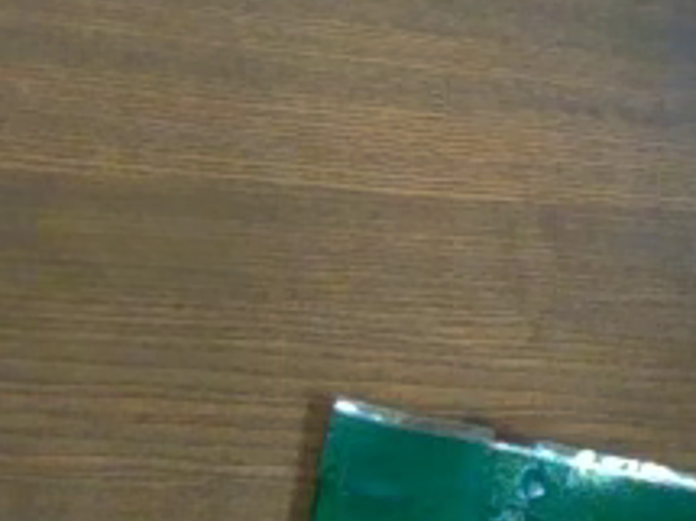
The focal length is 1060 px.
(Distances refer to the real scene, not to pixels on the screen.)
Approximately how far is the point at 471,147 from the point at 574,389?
0.10m

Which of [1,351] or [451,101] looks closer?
[1,351]

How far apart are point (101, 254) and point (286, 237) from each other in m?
0.06

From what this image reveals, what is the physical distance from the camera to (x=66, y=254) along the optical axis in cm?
36.3

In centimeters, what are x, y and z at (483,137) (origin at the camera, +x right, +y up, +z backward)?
(5.1, 4.5, -39.3)

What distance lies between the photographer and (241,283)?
365mm

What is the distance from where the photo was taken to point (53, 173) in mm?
372

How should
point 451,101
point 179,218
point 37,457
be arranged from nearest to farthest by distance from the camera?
point 37,457 → point 179,218 → point 451,101

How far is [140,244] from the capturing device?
366 millimetres

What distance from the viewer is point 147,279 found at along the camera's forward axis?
0.36 m

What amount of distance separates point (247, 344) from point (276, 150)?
0.07 meters

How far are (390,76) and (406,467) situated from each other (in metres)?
0.15

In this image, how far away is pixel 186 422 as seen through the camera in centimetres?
34.7

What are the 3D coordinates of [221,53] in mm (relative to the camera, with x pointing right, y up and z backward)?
(-44, 74, -394)

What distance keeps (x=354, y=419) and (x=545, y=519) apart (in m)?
0.07

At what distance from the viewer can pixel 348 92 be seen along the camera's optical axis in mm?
394

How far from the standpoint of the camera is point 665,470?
0.35 meters

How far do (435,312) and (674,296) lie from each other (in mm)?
90

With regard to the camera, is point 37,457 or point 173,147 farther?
point 173,147

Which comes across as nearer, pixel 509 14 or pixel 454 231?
pixel 454 231

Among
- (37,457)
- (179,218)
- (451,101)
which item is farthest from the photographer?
(451,101)

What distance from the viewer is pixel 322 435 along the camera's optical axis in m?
0.35

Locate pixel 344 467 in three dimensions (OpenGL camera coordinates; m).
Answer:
(-0.001, -0.068, -0.342)
